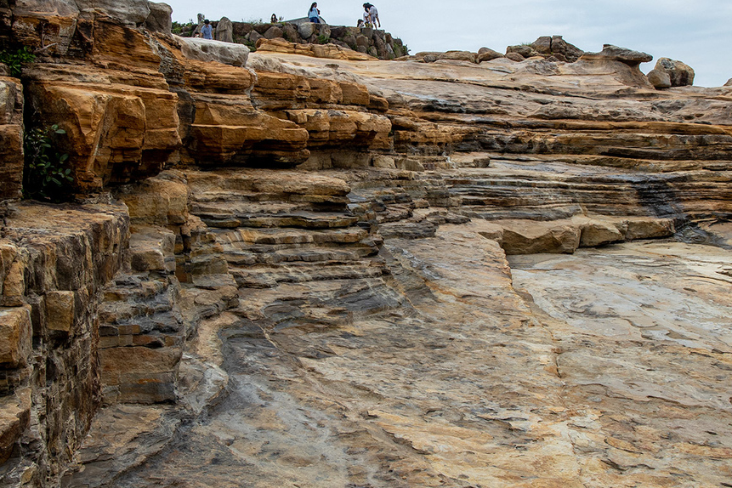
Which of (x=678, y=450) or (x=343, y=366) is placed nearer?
(x=678, y=450)

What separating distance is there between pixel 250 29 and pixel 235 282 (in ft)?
74.2

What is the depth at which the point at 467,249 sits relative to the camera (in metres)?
10.0

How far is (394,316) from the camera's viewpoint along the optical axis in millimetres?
7210

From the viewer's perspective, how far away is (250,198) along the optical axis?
7960 mm

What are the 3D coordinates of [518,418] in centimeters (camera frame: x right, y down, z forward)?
(108, 123, 507)

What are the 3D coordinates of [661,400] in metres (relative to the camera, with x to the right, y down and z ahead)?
(2.42, 1.28, 5.84)

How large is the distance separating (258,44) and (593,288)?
16.3 metres

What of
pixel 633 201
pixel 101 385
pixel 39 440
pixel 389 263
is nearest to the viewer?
pixel 39 440

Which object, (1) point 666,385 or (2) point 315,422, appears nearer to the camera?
(2) point 315,422

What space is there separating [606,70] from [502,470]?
893 inches

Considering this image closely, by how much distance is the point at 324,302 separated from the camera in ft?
22.5

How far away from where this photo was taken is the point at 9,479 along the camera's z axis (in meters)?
2.77

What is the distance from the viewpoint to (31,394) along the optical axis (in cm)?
303

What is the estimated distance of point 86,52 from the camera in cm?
536

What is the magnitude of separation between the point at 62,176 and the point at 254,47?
21.0 metres

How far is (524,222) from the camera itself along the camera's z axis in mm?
12830

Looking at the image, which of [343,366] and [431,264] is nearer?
[343,366]

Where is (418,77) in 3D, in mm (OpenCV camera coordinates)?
(1542, -4855, 20523)

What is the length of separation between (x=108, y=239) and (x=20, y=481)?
188 centimetres

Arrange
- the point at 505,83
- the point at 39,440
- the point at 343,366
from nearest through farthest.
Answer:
the point at 39,440
the point at 343,366
the point at 505,83

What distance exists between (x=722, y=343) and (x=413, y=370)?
395 cm

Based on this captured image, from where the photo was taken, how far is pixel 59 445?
345 cm
